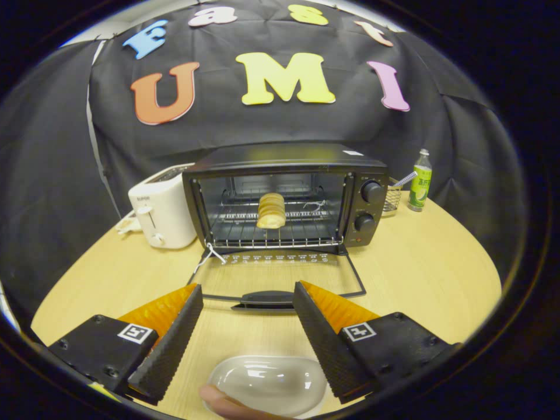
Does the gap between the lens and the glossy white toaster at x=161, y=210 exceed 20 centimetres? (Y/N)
Y

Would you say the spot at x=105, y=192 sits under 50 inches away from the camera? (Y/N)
Y

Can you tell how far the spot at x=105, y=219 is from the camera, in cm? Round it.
approximately 61 centimetres

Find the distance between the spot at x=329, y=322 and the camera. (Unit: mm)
approximately 85 millimetres

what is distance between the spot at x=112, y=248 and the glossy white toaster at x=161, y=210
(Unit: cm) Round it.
approximately 23 centimetres

